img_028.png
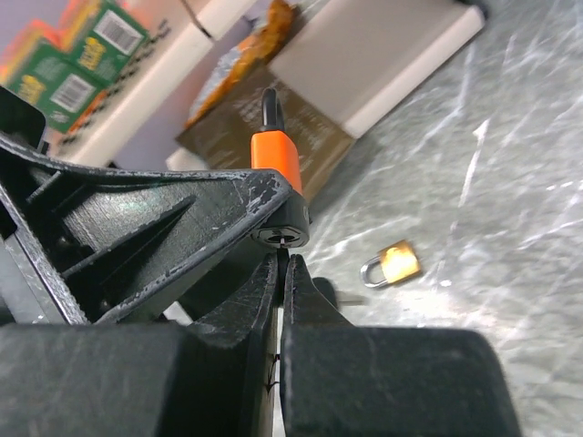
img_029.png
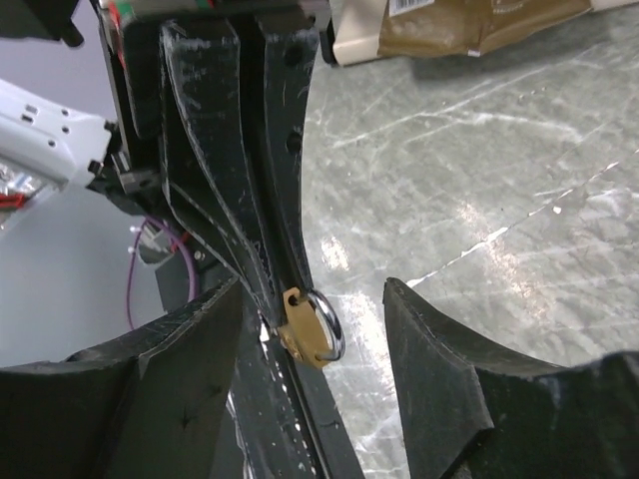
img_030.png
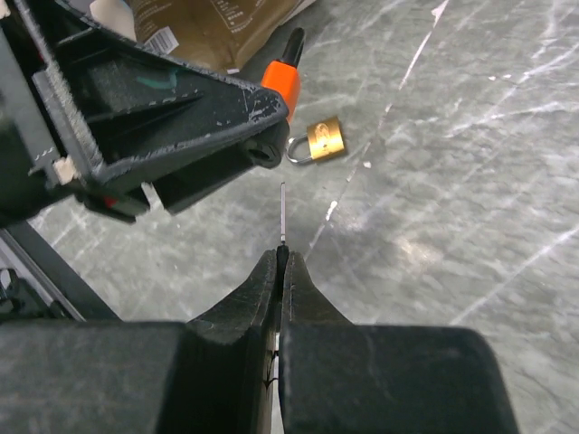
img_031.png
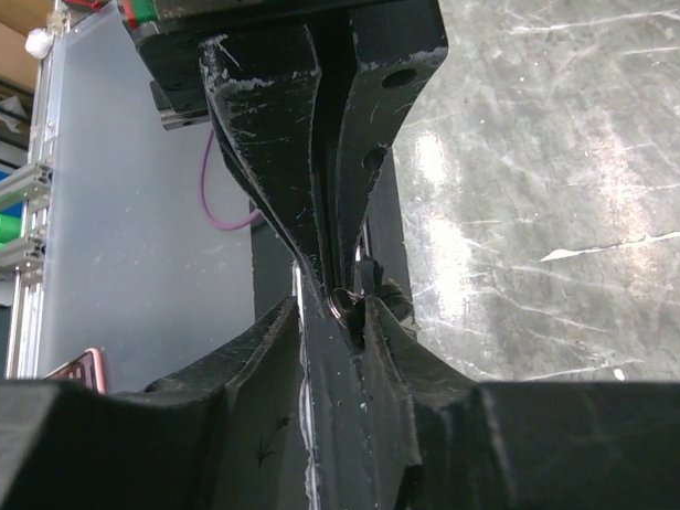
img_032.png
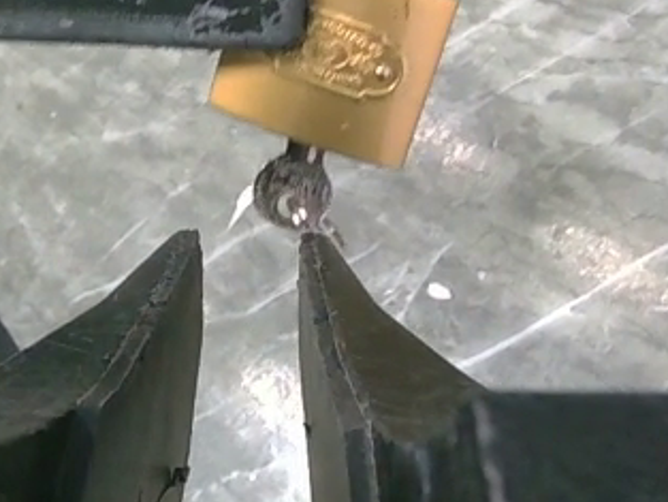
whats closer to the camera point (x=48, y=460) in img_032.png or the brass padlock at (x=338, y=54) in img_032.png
point (x=48, y=460) in img_032.png

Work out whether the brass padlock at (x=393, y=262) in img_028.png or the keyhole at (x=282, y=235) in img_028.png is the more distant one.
brass padlock

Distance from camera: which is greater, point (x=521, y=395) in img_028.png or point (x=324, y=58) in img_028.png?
point (x=324, y=58) in img_028.png

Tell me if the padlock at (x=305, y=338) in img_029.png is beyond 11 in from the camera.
Nope.

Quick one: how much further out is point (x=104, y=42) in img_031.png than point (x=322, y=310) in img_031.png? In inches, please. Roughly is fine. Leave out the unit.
20

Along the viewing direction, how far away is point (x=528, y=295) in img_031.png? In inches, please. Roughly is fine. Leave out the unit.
12

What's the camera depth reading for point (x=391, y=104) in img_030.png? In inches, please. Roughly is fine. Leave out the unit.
13

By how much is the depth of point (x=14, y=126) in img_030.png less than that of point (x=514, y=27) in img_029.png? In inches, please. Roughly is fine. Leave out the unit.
9

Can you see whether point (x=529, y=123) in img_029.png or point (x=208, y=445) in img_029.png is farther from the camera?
point (x=529, y=123) in img_029.png

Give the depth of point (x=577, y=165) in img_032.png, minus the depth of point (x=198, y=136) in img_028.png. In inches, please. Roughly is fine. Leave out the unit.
-10

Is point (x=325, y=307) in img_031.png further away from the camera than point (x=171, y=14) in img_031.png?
Yep.

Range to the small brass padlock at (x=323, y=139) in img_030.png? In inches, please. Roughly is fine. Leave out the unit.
13

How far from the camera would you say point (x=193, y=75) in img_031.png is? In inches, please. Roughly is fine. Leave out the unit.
4

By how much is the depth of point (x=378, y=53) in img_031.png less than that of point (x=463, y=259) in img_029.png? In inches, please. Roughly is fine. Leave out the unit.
11

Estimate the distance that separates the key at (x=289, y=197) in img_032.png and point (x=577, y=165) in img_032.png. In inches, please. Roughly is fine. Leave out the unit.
6

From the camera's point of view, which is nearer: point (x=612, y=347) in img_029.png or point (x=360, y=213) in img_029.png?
point (x=612, y=347) in img_029.png

